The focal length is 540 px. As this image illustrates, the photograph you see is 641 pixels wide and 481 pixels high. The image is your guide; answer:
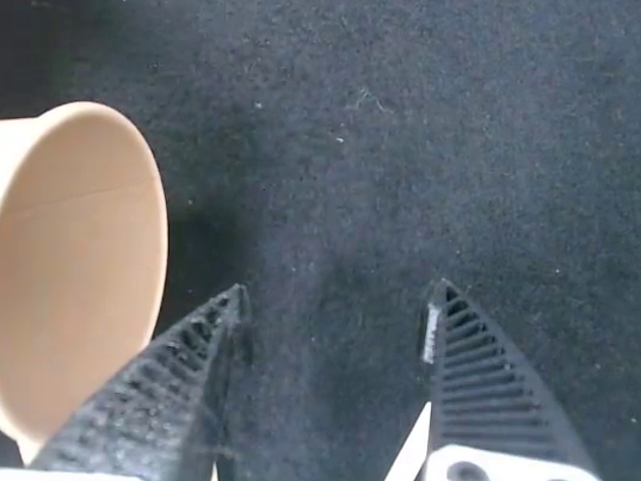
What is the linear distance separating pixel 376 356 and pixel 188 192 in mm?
73

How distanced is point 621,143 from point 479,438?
0.11m

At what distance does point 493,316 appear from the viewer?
15.2 centimetres

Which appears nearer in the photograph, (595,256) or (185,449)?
(185,449)

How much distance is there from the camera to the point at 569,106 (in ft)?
0.53

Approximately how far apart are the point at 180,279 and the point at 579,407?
0.374 ft

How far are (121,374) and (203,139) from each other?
0.09m

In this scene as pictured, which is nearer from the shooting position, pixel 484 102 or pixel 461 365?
pixel 461 365

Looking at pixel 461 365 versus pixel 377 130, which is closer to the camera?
pixel 461 365

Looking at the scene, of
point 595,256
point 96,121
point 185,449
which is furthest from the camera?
point 595,256

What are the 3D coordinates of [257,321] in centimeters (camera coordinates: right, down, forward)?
(-1.8, 2.3, 15.4)

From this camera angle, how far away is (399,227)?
0.16 metres

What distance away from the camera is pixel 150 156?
0.14 metres

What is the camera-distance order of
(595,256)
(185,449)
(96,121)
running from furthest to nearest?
(595,256) > (96,121) > (185,449)

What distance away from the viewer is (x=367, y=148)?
16.1cm

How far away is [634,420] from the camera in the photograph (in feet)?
0.48

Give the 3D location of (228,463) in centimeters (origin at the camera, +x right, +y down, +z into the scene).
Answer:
(-2.5, 6.1, 14.8)

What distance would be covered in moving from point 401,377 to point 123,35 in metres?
0.14

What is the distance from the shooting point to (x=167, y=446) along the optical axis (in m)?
0.08

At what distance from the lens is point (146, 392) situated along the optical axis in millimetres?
94

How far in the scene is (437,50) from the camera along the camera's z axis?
16.5 centimetres

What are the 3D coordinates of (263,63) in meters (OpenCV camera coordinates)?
(-0.018, -0.055, 0.167)

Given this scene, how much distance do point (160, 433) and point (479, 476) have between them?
0.05 m
